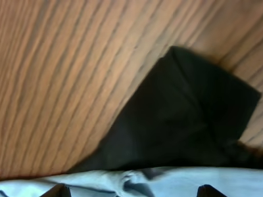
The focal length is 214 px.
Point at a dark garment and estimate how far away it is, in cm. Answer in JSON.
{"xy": [188, 118], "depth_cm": 15.8}
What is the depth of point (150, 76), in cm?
15.6
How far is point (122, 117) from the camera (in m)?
0.172
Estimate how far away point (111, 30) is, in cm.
15.3
